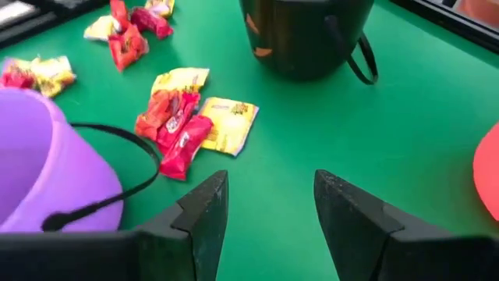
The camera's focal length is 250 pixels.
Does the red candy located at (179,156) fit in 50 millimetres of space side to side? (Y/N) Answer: Y.
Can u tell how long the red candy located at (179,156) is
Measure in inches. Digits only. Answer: 3.4
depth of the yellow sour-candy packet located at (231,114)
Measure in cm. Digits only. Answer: 33.7
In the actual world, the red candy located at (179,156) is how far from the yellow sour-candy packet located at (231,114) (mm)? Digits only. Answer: 88
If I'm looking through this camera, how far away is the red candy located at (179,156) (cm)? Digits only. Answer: 29.7
